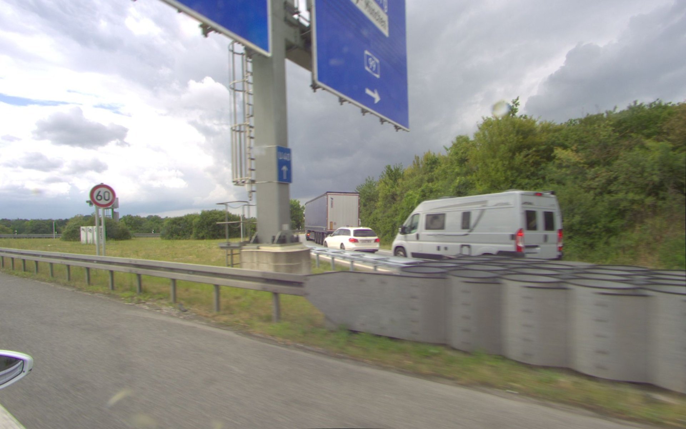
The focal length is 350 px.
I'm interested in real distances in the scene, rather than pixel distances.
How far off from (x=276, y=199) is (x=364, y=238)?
968 centimetres

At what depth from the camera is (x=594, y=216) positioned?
51.4 ft

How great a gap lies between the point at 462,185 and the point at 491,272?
67.2 feet

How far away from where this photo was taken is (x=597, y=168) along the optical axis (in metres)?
17.5

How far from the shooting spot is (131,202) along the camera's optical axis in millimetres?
11903

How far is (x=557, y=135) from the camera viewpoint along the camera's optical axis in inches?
820

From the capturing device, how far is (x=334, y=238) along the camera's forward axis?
65.7 feet

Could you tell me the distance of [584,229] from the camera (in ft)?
52.2

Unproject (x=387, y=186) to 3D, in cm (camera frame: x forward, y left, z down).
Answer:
(4016, -503, -381)

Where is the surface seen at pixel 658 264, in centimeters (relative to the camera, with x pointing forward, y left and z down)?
(1339, -1203, 160)

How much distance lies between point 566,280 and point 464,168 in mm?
24023

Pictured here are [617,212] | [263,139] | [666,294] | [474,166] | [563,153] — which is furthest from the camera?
[474,166]

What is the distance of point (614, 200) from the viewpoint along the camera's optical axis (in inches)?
623

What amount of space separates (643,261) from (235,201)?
15.7 meters

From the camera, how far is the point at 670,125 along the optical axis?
54.2ft

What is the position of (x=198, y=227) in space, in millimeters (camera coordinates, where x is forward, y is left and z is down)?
(43165, 17815, 778)

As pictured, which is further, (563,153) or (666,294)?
(563,153)

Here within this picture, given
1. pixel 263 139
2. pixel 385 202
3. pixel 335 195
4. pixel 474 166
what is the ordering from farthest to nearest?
pixel 385 202
pixel 335 195
pixel 474 166
pixel 263 139

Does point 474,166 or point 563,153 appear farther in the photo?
point 474,166

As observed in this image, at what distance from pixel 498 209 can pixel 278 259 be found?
624 cm

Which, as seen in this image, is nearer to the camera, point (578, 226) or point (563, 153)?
point (578, 226)

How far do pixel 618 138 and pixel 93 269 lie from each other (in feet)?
78.8

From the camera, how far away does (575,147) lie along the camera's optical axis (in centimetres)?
1994
